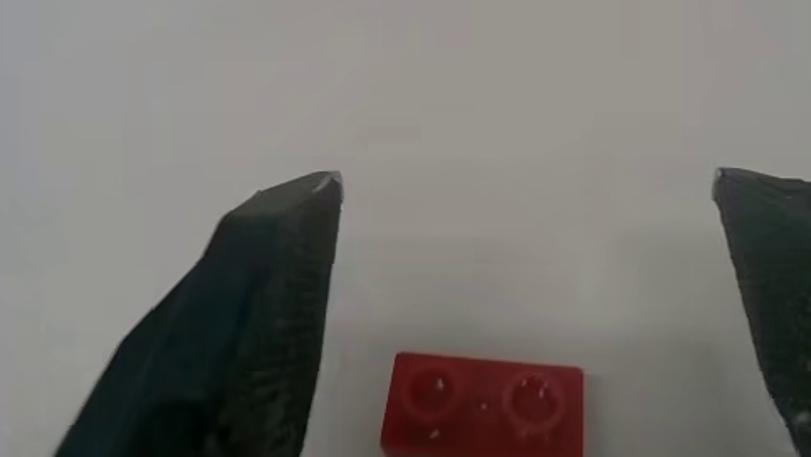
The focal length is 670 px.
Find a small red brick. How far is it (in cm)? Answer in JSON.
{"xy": [486, 414], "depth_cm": 11.1}
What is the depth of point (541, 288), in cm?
12.9
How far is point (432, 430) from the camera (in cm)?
11.0
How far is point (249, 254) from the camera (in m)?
0.073
